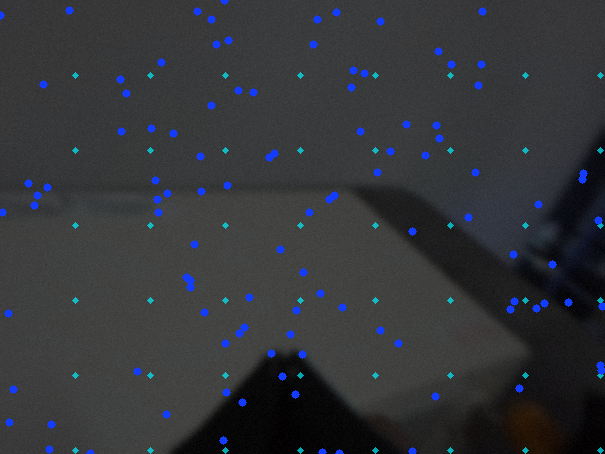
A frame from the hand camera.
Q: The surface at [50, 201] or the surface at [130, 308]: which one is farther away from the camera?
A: The surface at [50, 201].
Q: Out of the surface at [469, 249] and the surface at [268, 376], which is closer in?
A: The surface at [268, 376].
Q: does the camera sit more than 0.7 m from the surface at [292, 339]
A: No.
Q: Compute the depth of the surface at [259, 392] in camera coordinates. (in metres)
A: 0.108 m.
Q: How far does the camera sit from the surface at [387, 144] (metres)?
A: 1.001 m.
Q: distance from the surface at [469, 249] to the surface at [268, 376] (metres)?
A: 0.880 m.
